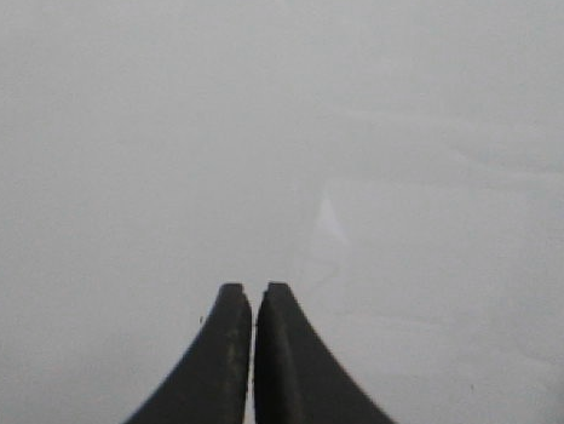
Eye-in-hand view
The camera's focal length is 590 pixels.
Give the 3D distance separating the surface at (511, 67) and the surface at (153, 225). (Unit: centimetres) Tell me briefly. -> approx 13.8 centimeters
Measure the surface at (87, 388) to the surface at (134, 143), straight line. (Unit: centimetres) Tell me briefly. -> ~9.2 centimeters
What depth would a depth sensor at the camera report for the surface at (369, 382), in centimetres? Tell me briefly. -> 23.0 centimeters, roughly.
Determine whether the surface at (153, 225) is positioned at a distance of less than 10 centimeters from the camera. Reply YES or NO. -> NO
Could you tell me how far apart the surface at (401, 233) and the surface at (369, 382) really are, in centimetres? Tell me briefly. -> Approximately 5.8 centimeters.
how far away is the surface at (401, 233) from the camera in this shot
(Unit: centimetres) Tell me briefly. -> The camera is 21.4 centimeters from the surface at (401, 233).
